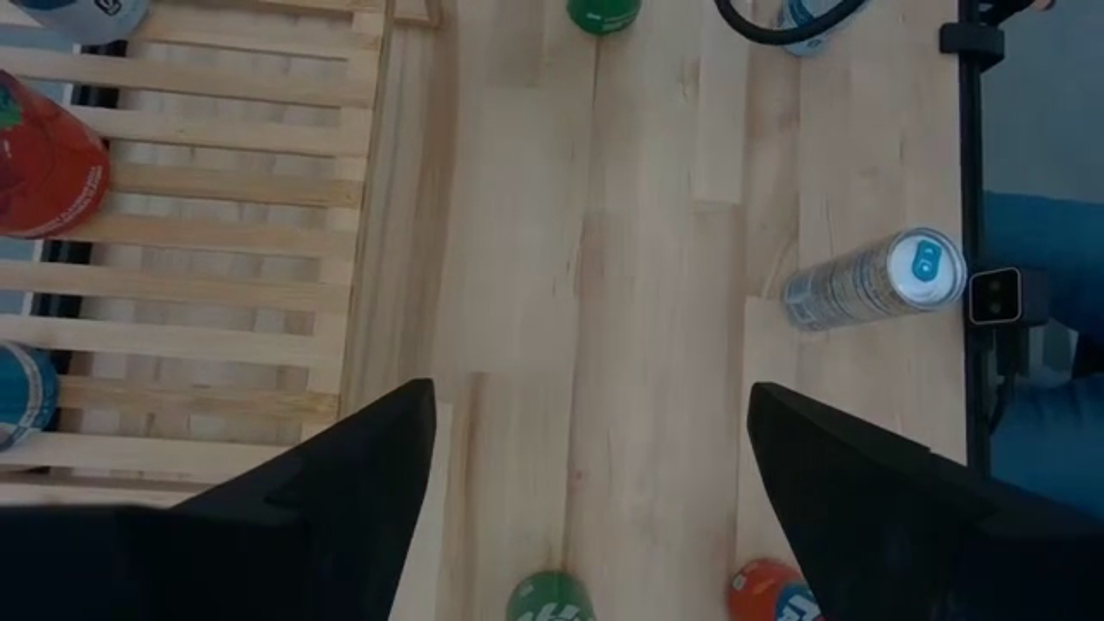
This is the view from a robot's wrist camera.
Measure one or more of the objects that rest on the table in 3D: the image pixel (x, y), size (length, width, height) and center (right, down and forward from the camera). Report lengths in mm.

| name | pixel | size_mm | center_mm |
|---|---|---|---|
| silver drink can | [916, 269] | [56, 49, 135] | [219, -16, 401] |

